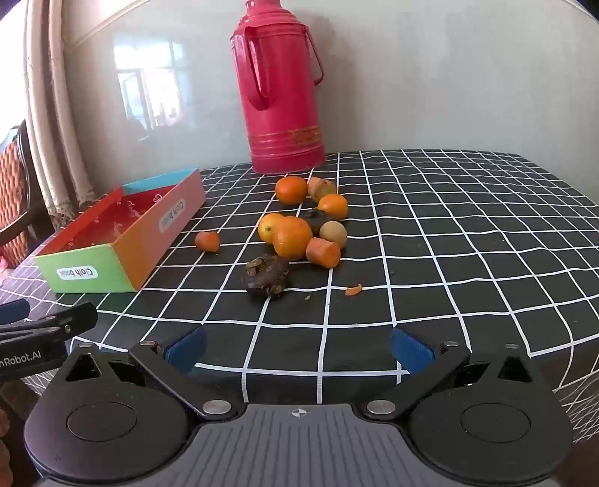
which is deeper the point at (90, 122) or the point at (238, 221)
Seen from the camera, of the point at (90, 122) and the point at (238, 221) the further one is the point at (90, 122).
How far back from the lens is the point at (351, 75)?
The distance from the camera to the point at (351, 75) comes out to 0.497 metres.
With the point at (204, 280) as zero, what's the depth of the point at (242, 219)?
The additional distance from the camera to the point at (242, 219), beyond the point at (204, 280), is 0.099 metres.
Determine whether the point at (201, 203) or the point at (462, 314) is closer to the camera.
The nearer to the camera, of the point at (201, 203) and the point at (462, 314), is the point at (462, 314).
